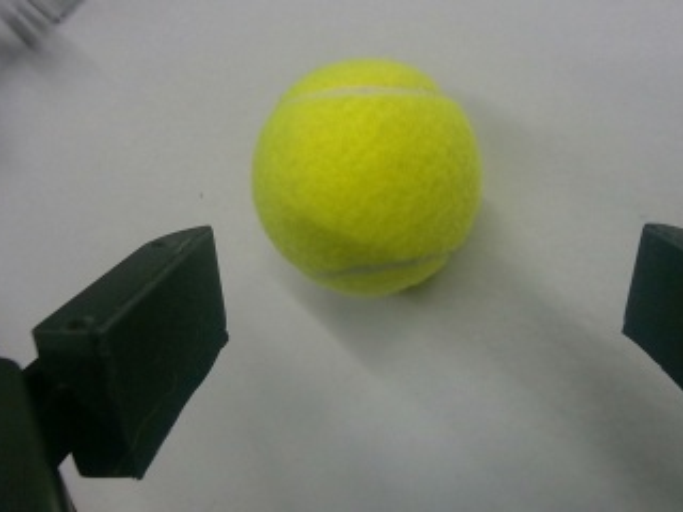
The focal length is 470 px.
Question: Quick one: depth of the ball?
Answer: 105mm

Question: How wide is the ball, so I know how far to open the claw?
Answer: 59mm

